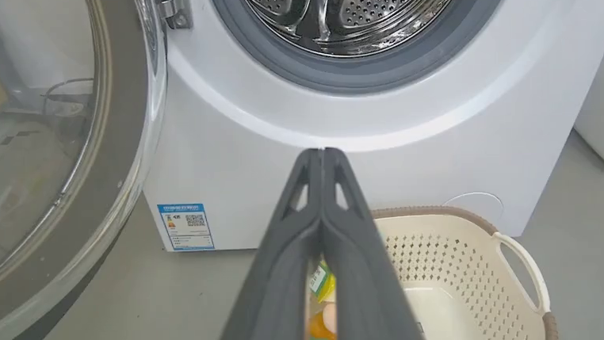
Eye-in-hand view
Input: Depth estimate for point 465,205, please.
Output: ~59.5 centimeters
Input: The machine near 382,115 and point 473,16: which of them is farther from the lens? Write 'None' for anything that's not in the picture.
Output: the machine near 382,115
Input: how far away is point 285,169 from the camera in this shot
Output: ~54.8 centimeters
